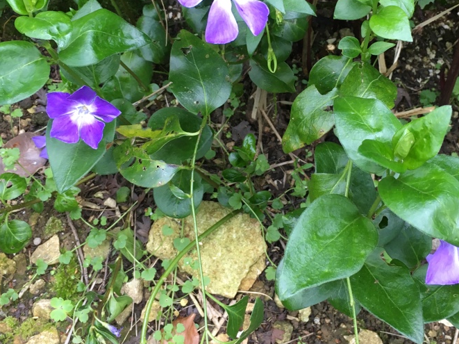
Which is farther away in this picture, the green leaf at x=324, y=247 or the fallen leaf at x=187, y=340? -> the fallen leaf
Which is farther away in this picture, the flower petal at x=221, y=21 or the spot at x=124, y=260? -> the spot at x=124, y=260
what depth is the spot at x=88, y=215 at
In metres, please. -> 0.415 metres
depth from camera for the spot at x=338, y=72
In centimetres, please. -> 32.6 centimetres
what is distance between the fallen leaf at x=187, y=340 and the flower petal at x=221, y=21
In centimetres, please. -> 18.2 centimetres
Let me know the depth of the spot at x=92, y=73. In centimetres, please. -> 32.2 centimetres
